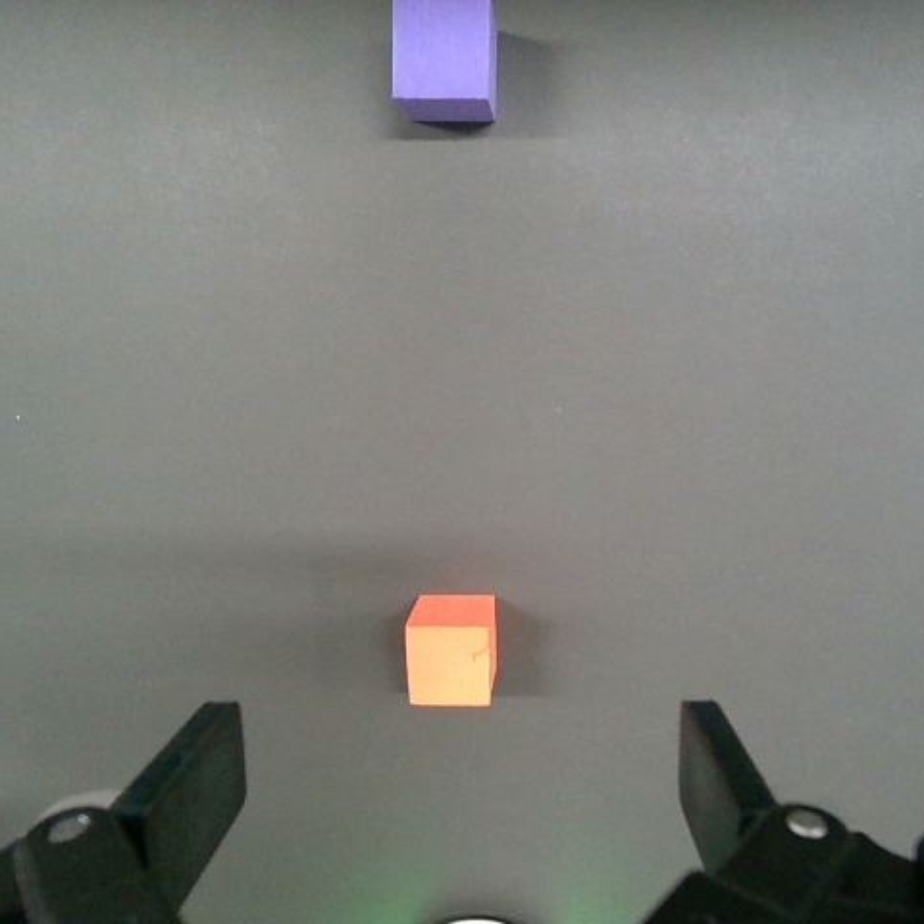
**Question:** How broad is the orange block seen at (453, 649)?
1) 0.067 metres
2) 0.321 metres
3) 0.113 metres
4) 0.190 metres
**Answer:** 1) 0.067 metres

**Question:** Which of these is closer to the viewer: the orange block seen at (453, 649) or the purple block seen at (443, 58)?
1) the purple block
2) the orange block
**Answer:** 1) the purple block

